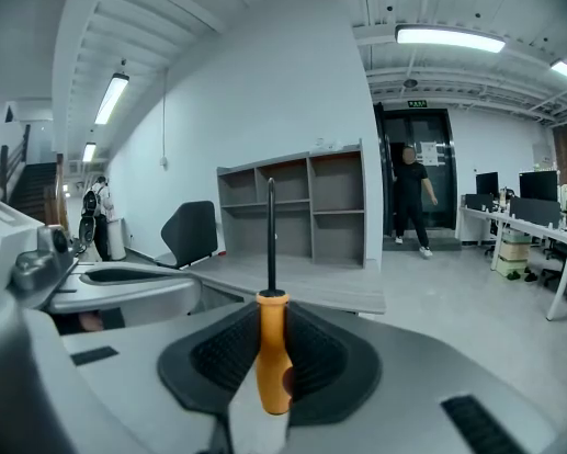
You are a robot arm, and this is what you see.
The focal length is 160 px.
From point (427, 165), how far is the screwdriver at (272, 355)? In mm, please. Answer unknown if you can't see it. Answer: 3947 mm
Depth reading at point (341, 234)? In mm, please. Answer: 896 mm
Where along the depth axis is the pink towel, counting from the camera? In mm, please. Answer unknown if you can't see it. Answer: unknown
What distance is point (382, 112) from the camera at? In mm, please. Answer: 2577 mm
